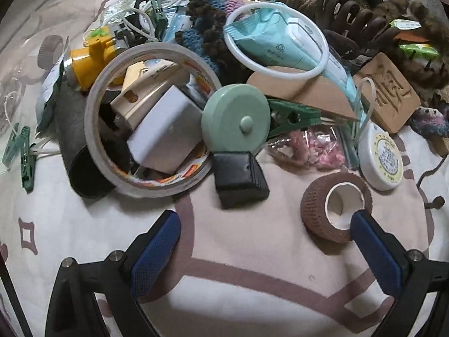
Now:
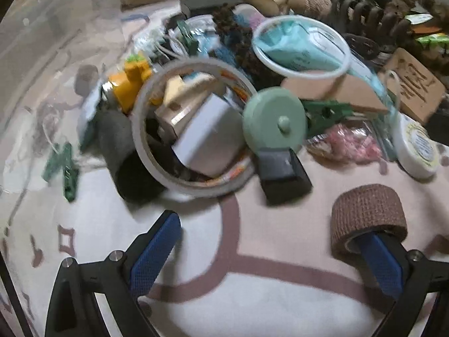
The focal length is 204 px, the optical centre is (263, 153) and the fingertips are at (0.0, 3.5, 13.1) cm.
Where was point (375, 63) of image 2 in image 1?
[353, 64]
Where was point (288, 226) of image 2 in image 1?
[244, 231]
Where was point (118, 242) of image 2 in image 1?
[75, 240]
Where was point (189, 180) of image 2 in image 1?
[141, 177]
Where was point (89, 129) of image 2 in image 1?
[46, 110]
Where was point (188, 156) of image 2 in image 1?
[142, 151]
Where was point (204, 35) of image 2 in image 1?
[176, 11]
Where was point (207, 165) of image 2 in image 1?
[161, 162]
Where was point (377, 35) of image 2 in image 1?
[361, 38]
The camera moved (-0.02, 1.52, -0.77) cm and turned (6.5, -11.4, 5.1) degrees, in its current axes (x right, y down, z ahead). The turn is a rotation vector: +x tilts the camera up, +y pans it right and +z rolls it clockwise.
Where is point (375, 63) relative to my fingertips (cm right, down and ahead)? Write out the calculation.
Same point in image 1: (353, 64)
Lens distortion: too large to triangulate
Depth ≈ 18.2 cm
Right of the camera ≈ 12.3 cm
Down from the camera ≈ -9.9 cm
Offset = (right, down, depth) - fingertips = (12.3, -9.9, 18.2) - (0.0, 3.5, 13.1) = (12.3, -13.4, 5.1) cm
Would closing now pinch that exact spot? no
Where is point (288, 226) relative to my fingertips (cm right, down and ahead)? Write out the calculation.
Same point in image 1: (244, 231)
Lens distortion: small
With the camera's turn undone = (244, 231) rotated by (-6.5, 11.4, -5.1) degrees = (293, 259)
Shift in y = 259 - 226 = 33 px
Pixels from centre = 259 - 153 = 106 px
Depth = (focal length × move down - pixels from centre × move ahead) / shift = (204 × 1.52 - 106 × (-0.77)) / 33 = (310.08 - (-81.62)) / 33 = 391.7 / 33 = 11.9 cm
Right of the camera ≈ 1.6 cm
Down from the camera ≈ 4.4 cm
Offset = (right, down, depth) - fingertips = (1.6, 4.4, 11.9) - (0.0, 3.5, 13.1) = (1.6, 0.9, -1.2) cm
Would closing now pinch that exact spot? yes
